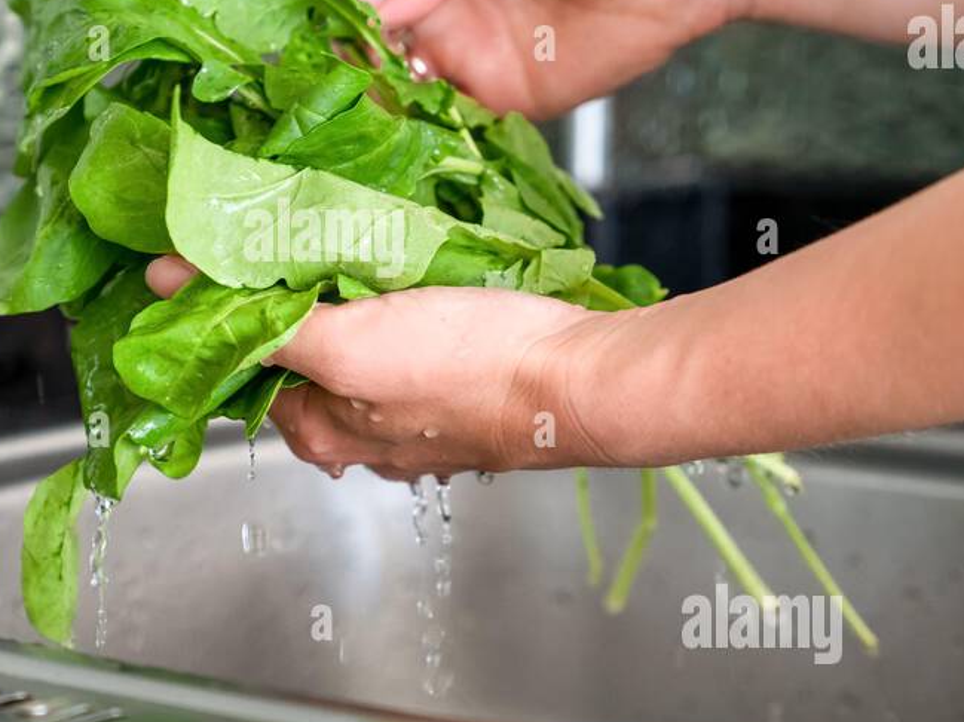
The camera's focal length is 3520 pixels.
[request] How far into the scene is the bunch of spinach at [245, 156], counting from the camera (cm)? Answer in a sentence.
[reply] In camera coordinates, the bunch of spinach at [245, 156] has a depth of 89.0 centimetres.
